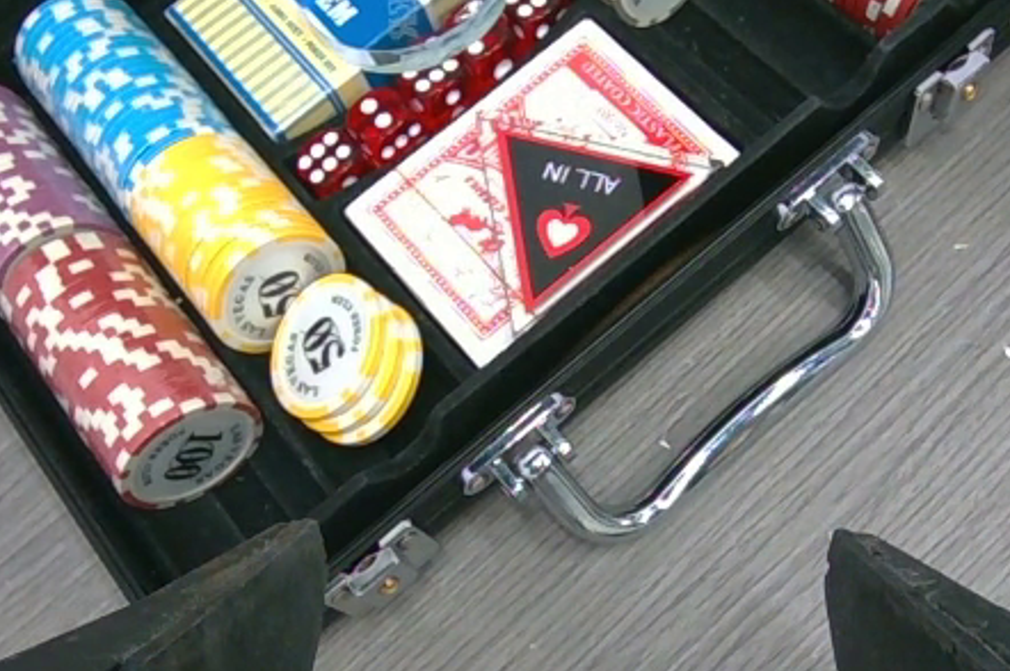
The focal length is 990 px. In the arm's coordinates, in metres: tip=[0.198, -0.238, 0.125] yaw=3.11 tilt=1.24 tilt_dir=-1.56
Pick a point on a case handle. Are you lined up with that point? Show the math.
Case handle: pixel (519, 464)
Going straight down, the gripper lands at: (633, 658)
Offset right in the image ≈ -0.023 m
Offset up in the image ≈ 0.042 m
Image right, in the arm's axes = (cos(yaw), sin(yaw)) = (cos(3.11), sin(3.11)) = (-1.000, 0.032)
Image up, in the arm's axes = (-sin(yaw), cos(yaw)) = (-0.032, -1.000)
Move = offset right × image right + offset up × image up = -0.023 × (-1.000, 0.032) + 0.042 × (-0.032, -1.000) = (0.022, -0.043) m
Target = tip + move = (0.198, -0.238) + (0.022, -0.043) = (0.220, -0.281) m
Length of the move = √(0.022² + (-0.043)²) = 0.048 m
Lined up (within 0.02 m)? 0.048 ≥ 0.02, so no
